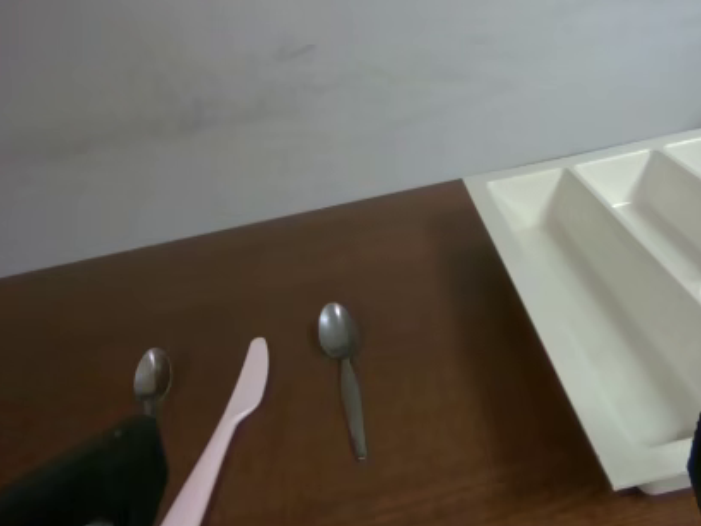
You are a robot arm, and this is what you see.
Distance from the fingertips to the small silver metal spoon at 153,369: 36.9 centimeters.
